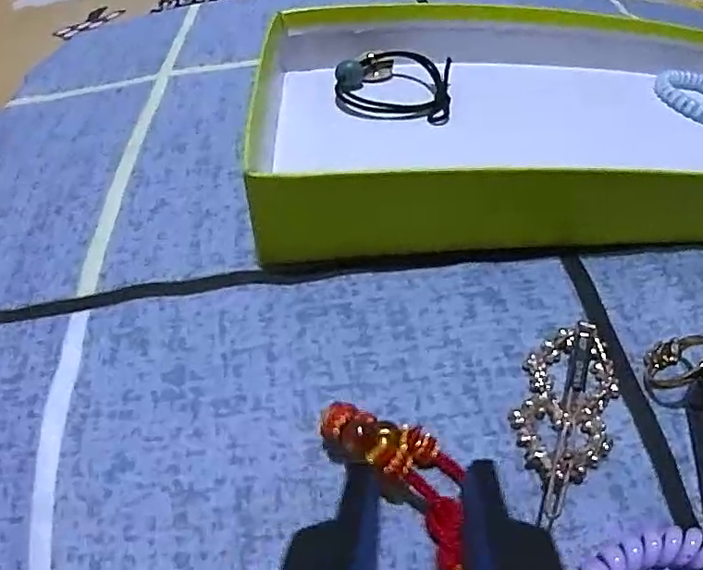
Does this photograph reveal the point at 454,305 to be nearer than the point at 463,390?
No

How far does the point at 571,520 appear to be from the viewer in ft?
0.376

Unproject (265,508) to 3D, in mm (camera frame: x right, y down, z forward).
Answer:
(-21, 50, 121)

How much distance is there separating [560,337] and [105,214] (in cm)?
16.4

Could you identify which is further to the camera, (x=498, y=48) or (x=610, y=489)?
(x=498, y=48)

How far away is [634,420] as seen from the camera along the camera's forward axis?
0.132 metres

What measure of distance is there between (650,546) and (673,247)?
0.370 feet

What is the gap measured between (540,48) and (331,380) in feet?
0.725

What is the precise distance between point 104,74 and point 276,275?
20.9cm

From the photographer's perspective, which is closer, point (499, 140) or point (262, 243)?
point (262, 243)

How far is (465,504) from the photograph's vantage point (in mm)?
105

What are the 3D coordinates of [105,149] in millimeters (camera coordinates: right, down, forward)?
(-110, -62, 233)

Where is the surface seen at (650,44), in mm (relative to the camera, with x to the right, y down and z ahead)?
(162, -139, 267)

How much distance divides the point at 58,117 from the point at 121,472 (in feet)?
0.693

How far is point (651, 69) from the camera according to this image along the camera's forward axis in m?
0.276

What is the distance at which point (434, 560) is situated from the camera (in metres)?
0.111

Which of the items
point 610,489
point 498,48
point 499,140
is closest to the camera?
point 610,489

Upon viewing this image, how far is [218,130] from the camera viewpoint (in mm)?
237

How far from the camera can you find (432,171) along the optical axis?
152 millimetres

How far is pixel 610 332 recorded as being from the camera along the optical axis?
153 mm

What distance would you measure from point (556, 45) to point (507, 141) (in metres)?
0.096

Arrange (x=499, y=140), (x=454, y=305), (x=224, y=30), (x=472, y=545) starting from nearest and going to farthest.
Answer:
(x=472, y=545)
(x=454, y=305)
(x=499, y=140)
(x=224, y=30)

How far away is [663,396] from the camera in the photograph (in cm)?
13.6
